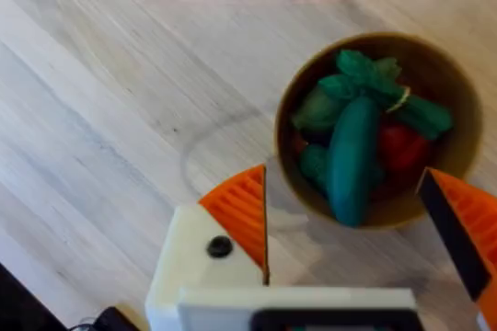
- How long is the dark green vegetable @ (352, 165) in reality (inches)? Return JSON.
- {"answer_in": 3}
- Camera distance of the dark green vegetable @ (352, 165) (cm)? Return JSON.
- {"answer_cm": 22}
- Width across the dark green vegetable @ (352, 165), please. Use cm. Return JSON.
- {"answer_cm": 3}
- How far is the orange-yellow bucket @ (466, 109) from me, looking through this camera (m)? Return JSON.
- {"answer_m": 0.23}
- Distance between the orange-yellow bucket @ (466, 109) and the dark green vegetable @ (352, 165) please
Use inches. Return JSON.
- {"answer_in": 4}
